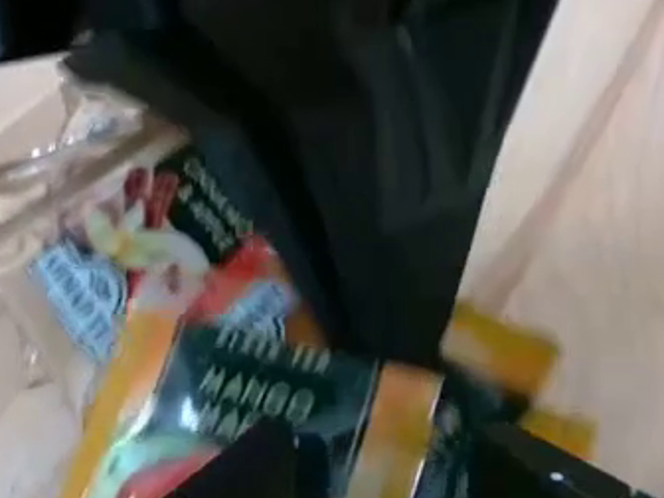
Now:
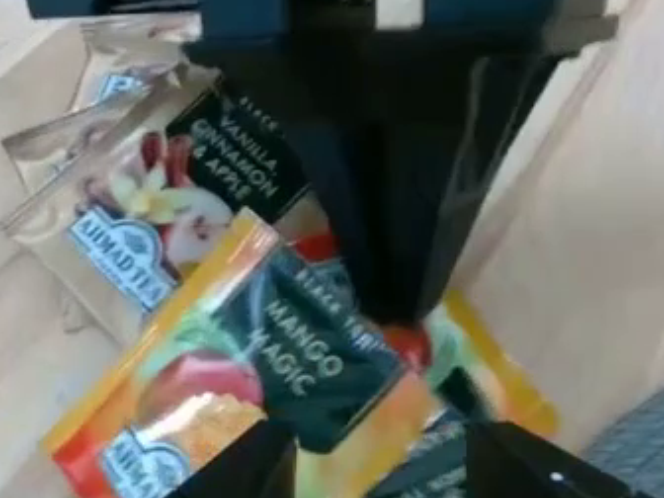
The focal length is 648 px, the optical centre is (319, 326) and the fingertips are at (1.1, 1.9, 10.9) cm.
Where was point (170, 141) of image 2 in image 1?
[157, 179]
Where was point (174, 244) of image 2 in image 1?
[142, 293]
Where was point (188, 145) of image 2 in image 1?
[174, 184]
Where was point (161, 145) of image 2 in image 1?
[146, 182]
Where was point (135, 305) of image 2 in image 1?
[88, 358]
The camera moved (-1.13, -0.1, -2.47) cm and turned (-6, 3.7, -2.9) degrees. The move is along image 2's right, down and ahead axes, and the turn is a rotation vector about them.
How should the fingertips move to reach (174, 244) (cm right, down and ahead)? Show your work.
Same point in image 1: (142, 293)
Lens distortion: small
Corrected for the turn = (142, 293) rotated by (6, -3.7, 2.9) degrees = (97, 213)
Parallax in x = 97 - 174 = -77 px
Pixels from centre = 97 - 319 = -222 px
Depth = (focal length * move right - pixels from centre * move ahead) / parallax = (648 * (-1.13) - (-222) * (-2.47)) / (-77) = (-732.24 - 548.34) / (-77) = -1280.58 / (-77) = 16.6 cm
Right of the camera = (x - centre x) * depth / focal length = (174 - 319) * 16.6 / 648 = -3.7 cm
Down from the camera = (y - centre y) * depth / focal length = (244 - 326) * 16.6 / 648 = -2.1 cm
Offset = (right, down, depth) - fingertips = (-3.7, -2.1, 16.6) - (1.1, 1.9, 10.9) = (-4.8, -4.0, 5.7) cm
Between the fingers? no
